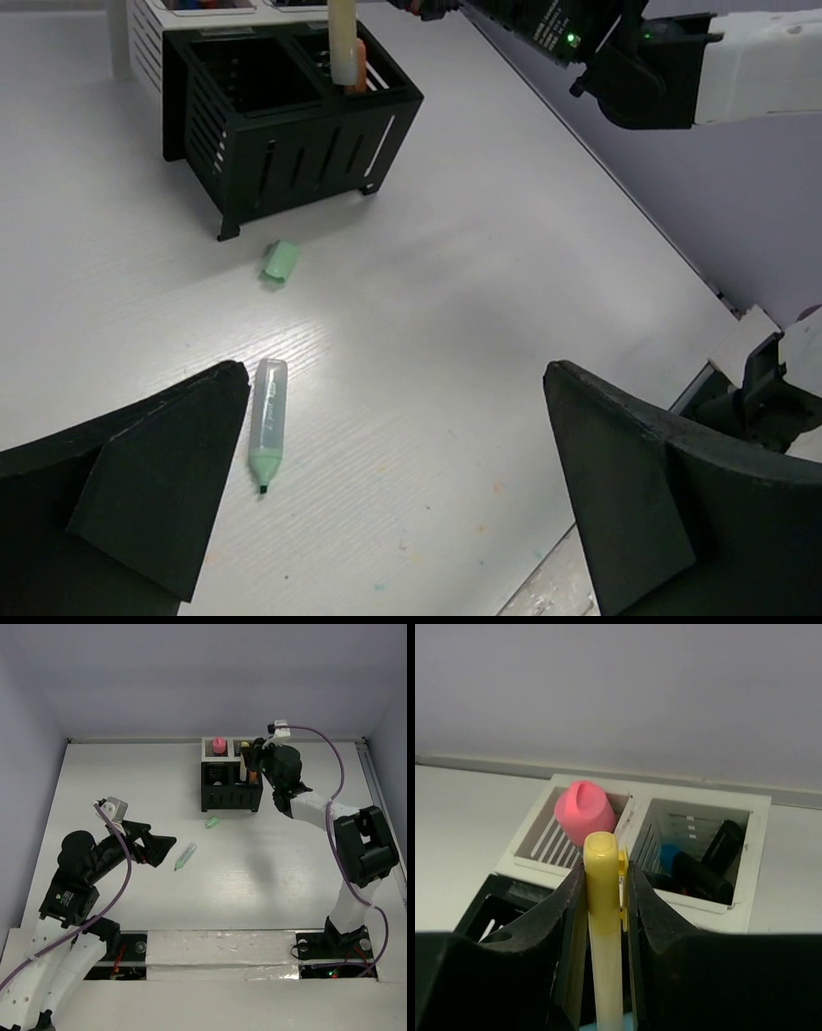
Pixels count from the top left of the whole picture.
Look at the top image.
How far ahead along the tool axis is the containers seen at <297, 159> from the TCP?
280 millimeters

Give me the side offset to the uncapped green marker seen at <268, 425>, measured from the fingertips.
Left: 106 millimeters

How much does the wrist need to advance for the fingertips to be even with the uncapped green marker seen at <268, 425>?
94 millimeters

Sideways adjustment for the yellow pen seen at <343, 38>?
Left: 51 millimeters

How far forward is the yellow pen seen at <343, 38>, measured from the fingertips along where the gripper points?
347 millimeters

